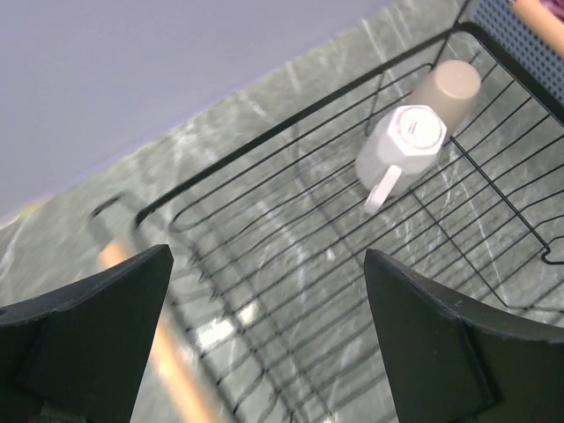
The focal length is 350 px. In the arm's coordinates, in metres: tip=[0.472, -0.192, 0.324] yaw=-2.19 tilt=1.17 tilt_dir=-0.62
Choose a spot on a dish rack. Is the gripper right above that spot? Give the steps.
Dish rack: at (269, 233)
Going straight down, the gripper lands at: (280, 296)
Offset right in the image ≈ -0.017 m
Offset up in the image ≈ 0.085 m
Image right, in the arm's axes = (cos(yaw), sin(yaw)) = (cos(-2.19), sin(-2.19)) = (-0.580, -0.814)
Image up, in the arm's axes = (-sin(yaw), cos(yaw)) = (0.814, -0.580)
Move = offset right · image right + offset up · image up = -0.017 · (-0.580, -0.814) + 0.085 · (0.814, -0.580) = (0.079, -0.035) m
New position = tip + move = (0.472, -0.192) + (0.079, -0.035) = (0.551, -0.227) m
Length of the move = √(0.079² + (-0.035)²) = 0.086 m
Lined up (within 0.02 m)? 0.086 ≥ 0.02, so no
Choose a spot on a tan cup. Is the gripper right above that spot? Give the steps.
Tan cup: at (449, 90)
Going straight down, the gripper lands at: (280, 296)
Offset right in the image ≈ 0.188 m
Offset up in the image ≈ 0.217 m
Image right, in the arm's axes = (cos(yaw), sin(yaw)) = (cos(-2.19), sin(-2.19)) = (-0.580, -0.814)
Image up, in the arm's axes = (-sin(yaw), cos(yaw)) = (0.814, -0.580)
Move = offset right · image right + offset up · image up = 0.188 · (-0.580, -0.814) + 0.217 · (0.814, -0.580) = (0.068, -0.279) m
New position = tip + move = (0.472, -0.192) + (0.068, -0.279) = (0.540, -0.471) m
Length of the move = √(0.068² + (-0.279)²) = 0.287 m
Lined up (within 0.02 m)? 0.287 ≥ 0.02, so no
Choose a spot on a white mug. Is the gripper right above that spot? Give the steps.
White mug: at (404, 144)
Going straight down, the gripper lands at: (280, 296)
Offset right in the image ≈ 0.129 m
Offset up in the image ≈ 0.147 m
Image right, in the arm's axes = (cos(yaw), sin(yaw)) = (cos(-2.19), sin(-2.19)) = (-0.580, -0.814)
Image up, in the arm's axes = (-sin(yaw), cos(yaw)) = (0.814, -0.580)
Move = offset right · image right + offset up · image up = 0.129 · (-0.580, -0.814) + 0.147 · (0.814, -0.580) = (0.045, -0.190) m
New position = tip + move = (0.472, -0.192) + (0.045, -0.190) = (0.517, -0.382) m
Length of the move = √(0.045² + (-0.190)²) = 0.195 m
Lined up (within 0.02 m)? 0.195 ≥ 0.02, so no
